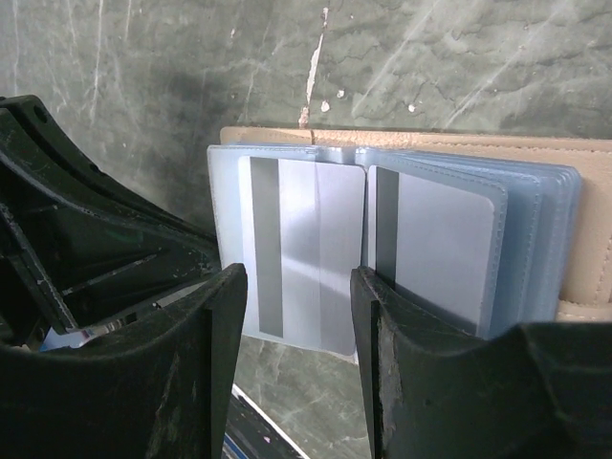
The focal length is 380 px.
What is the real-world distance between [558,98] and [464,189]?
1.35 inches

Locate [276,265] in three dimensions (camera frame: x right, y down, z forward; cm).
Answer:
(-1.6, 1.7, 16.7)

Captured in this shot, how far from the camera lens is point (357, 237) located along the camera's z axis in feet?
0.47

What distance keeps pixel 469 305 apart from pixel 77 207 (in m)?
0.15

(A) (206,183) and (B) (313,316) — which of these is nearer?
(B) (313,316)

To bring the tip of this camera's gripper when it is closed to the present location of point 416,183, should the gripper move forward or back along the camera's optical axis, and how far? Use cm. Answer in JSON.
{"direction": "back", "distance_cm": 3.6}

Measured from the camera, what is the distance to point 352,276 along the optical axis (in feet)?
0.46

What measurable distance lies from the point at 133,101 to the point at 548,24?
0.732ft

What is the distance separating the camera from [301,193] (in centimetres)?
14.9

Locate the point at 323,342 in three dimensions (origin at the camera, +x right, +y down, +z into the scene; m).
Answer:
(0.005, 0.053, 0.172)

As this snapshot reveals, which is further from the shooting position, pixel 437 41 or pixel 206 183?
pixel 206 183

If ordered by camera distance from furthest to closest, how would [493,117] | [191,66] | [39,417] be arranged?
[191,66]
[493,117]
[39,417]

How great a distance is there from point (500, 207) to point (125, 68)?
0.23 meters

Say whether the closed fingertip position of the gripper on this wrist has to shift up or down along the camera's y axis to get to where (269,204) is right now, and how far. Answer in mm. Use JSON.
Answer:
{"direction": "up", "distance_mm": 26}

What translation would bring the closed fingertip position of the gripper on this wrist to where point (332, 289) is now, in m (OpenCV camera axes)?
(0.011, 0.009, 0.009)

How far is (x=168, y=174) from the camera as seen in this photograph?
0.761ft

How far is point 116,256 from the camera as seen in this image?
0.572 ft

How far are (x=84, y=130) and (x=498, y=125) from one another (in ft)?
0.98

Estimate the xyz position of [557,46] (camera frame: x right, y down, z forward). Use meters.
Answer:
(0.063, -0.046, 0.096)

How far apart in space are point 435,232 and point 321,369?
0.11 metres

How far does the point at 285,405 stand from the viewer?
224mm

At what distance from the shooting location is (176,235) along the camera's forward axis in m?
0.18

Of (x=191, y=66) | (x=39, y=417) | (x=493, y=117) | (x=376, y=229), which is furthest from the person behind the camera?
(x=191, y=66)

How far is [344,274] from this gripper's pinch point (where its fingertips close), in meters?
0.02

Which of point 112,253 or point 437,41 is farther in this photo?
point 112,253

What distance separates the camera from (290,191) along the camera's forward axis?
0.497 feet

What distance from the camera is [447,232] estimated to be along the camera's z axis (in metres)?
0.11
